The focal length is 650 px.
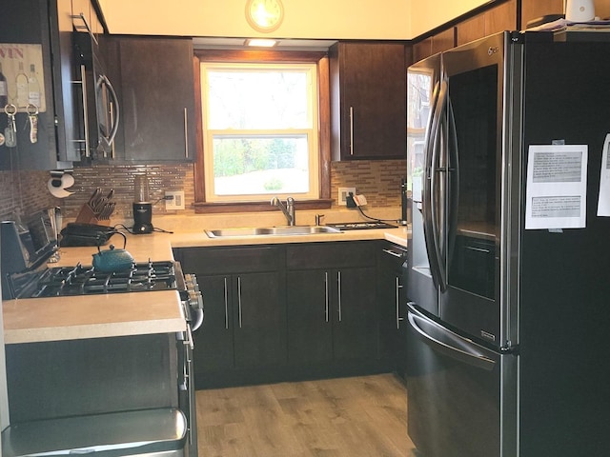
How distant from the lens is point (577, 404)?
83.5 inches

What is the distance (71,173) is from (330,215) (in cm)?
164

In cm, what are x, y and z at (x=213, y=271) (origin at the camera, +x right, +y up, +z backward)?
(-51, -24, -363)

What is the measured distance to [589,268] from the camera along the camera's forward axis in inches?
82.0

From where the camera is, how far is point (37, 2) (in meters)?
1.82

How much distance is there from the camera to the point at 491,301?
2.09 meters

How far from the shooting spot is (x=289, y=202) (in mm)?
4195

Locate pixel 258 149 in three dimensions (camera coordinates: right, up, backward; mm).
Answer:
(-305, 526, -4309)

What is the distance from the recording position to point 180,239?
3627 millimetres

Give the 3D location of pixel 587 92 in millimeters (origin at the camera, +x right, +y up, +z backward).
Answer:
(876, 421, -2021)

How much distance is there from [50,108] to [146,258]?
1.19m

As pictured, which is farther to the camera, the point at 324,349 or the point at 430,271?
the point at 324,349

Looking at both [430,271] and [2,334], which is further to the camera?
[430,271]

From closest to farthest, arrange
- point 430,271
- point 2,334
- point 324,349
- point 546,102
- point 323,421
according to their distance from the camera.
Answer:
point 2,334
point 546,102
point 430,271
point 323,421
point 324,349

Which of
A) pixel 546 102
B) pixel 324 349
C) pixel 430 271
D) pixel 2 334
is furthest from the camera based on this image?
pixel 324 349

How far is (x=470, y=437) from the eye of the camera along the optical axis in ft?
7.43

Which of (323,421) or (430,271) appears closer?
(430,271)

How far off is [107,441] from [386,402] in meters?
2.05

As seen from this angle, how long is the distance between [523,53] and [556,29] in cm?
16

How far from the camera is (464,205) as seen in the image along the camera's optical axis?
88.2 inches

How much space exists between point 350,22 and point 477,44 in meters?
2.07

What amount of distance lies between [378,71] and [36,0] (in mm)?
2539

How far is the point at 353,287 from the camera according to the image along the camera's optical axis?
3814 millimetres
